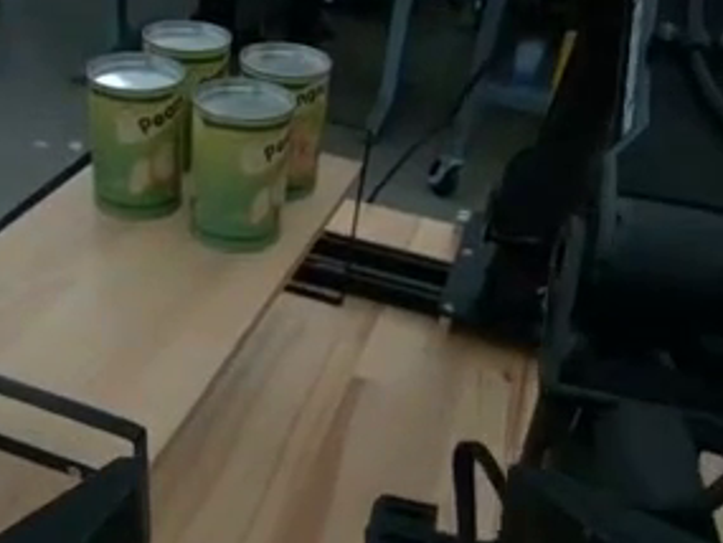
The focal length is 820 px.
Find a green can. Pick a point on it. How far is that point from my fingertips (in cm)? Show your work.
Where the fingertips would meet: at (345, 508), depth ~ 11.0 cm
Green can: at (244, 105), depth ~ 53.0 cm
Forward = object depth - fingertip depth = 53.0 - 11.0 = 42.0 cm
Right of the fingertips ~ -2.6 cm
Down from the fingertips ~ -18.7 cm
Distance = sqrt(forward**2 + right**2 + down**2) = sqrt(42.0**2 + (-2.6)**2 + (-18.7)**2) = 46.0 cm
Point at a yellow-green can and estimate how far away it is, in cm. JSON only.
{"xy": [194, 41], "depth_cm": 61.0}
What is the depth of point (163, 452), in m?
0.427
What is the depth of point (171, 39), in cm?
61.0
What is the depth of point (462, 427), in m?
0.670
